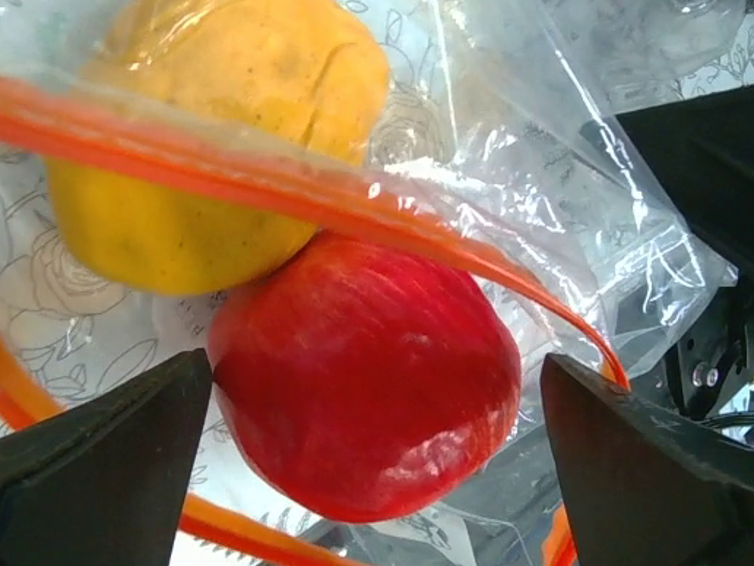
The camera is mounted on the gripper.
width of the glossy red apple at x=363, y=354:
0.070 m
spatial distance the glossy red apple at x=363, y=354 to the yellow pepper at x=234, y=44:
0.076 m
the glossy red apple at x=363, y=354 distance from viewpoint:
0.142 m
